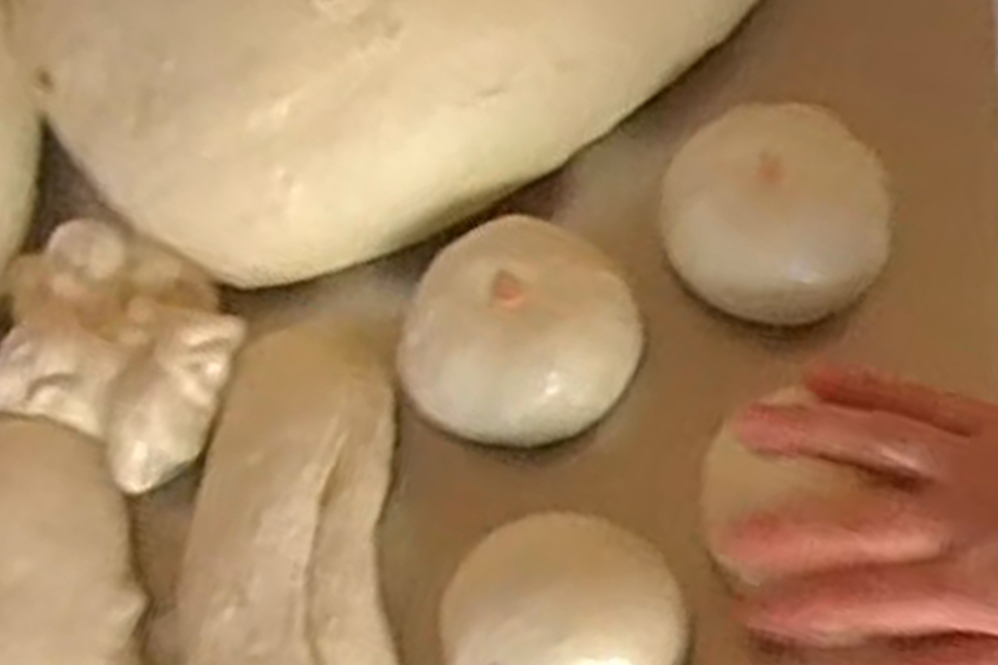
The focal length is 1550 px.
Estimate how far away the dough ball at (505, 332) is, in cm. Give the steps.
Edges: (399, 334), (644, 334)
Actual span ≈ 8.6 cm
Span in the image = 644 − 399 = 245 px
Distance from the camera = focal length × actual span / span in the image = 1550 × 8.6 / 245 = 54.4 cm
